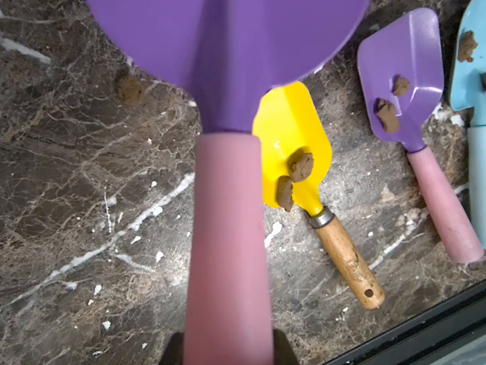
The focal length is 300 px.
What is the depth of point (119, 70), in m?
0.215
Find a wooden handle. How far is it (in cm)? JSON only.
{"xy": [357, 274], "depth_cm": 24.3}
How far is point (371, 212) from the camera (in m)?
0.267
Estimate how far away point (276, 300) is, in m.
0.268
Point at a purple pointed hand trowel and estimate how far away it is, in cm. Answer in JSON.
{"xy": [401, 52], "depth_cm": 23.1}
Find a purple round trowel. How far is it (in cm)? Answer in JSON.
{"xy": [230, 1], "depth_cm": 7.2}
